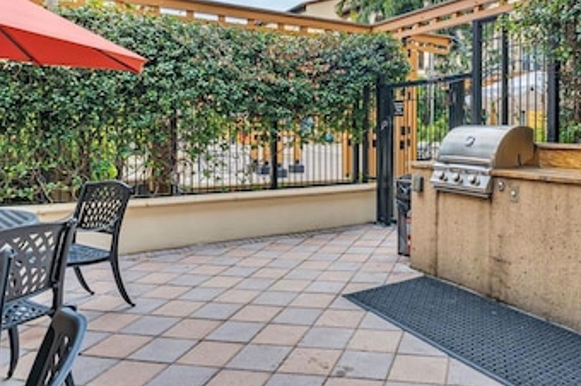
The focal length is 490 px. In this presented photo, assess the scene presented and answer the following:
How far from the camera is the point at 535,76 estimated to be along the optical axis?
179 inches

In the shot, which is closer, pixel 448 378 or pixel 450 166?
pixel 448 378

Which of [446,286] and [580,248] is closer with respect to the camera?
[580,248]

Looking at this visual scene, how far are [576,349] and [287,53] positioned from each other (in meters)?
4.89

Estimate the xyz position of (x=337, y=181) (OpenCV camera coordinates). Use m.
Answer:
(0.71, -0.17, 7.18)

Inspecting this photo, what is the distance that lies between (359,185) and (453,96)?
1.99 m

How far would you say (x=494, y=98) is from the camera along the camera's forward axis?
5.22m

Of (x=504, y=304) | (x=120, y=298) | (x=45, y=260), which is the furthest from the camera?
(x=120, y=298)

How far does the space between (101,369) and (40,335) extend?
83cm

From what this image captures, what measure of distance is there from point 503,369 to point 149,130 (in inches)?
184

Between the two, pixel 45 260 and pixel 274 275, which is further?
pixel 274 275

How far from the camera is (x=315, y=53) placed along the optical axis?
6.67 m

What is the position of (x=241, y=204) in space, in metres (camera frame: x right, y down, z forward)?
(-0.56, 0.11, 6.51)

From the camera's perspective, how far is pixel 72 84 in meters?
5.63

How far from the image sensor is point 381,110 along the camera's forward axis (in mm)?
7036

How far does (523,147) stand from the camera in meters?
3.92

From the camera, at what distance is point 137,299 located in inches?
179

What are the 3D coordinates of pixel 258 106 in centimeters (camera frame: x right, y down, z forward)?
(-37, -112, 640)

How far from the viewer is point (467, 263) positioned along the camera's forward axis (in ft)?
13.6

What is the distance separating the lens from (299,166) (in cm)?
695

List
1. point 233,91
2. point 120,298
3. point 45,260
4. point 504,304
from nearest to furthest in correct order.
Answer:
point 45,260
point 504,304
point 120,298
point 233,91

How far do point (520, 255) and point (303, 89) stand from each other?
3.86 meters

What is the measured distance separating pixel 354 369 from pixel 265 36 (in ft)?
15.3
